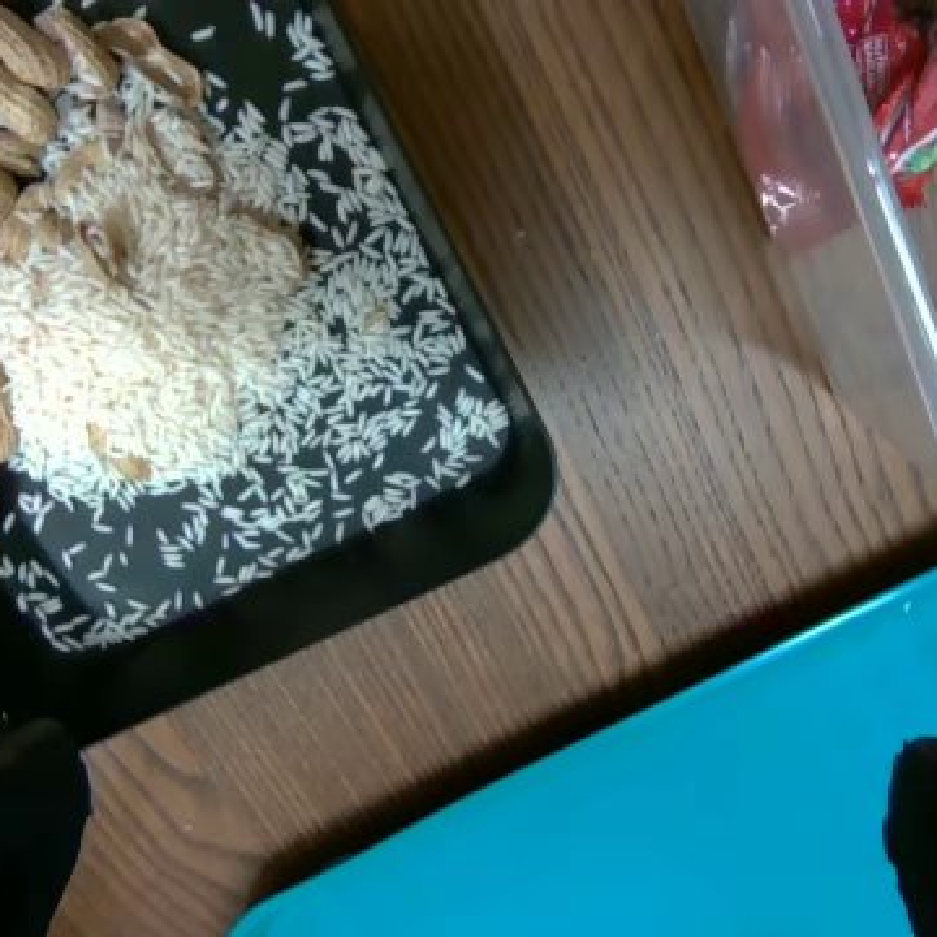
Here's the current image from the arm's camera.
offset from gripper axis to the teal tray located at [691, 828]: 2.9 inches to the right, then 7.0 inches down
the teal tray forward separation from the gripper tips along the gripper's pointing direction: 5.8 inches
